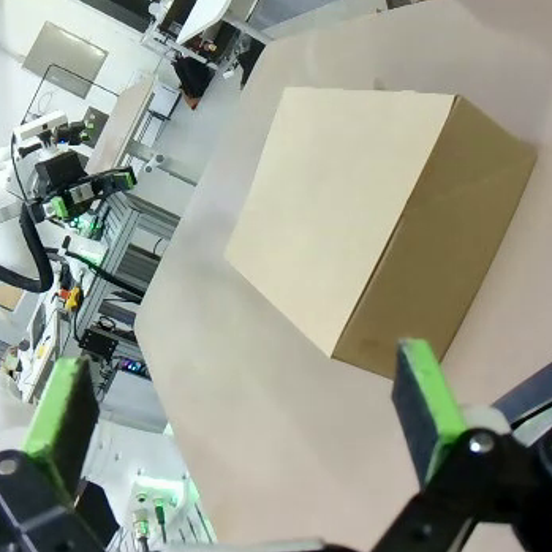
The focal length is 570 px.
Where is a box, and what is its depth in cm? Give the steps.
Location: (383, 200)
Endpoints: (320, 349), (423, 93)
Span in pixels = √((423 - 320)² + (349 - 93)²) = 276 px
Real span ≈ 18.7 cm
Distance = focal length · real span / span in pixels = 570 · 18.7 / 276 = 38.6 cm
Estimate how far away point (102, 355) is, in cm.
221.9
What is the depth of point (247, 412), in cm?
56.5
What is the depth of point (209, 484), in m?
0.564
